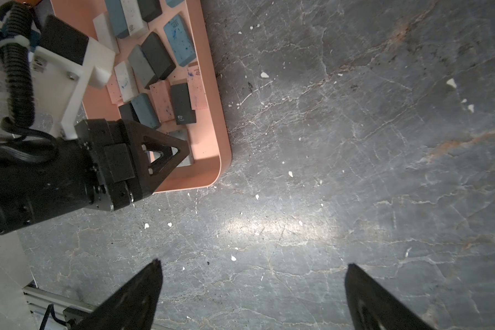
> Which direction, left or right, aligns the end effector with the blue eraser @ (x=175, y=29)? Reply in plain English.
For the blue eraser @ (x=175, y=29), it's left.
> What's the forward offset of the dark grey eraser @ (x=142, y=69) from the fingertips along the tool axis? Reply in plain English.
About 0.201 metres, forward only.
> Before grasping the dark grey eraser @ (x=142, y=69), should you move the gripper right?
No.
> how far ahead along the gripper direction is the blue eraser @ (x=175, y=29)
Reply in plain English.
That'd be 0.197 metres.
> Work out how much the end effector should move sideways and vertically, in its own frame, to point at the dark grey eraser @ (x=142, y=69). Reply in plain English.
The alignment correction needed for the dark grey eraser @ (x=142, y=69) in gripper coordinates is 0.147 metres left and 0.085 metres up.
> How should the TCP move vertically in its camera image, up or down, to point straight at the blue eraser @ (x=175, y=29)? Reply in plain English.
Head up to aim at the blue eraser @ (x=175, y=29).
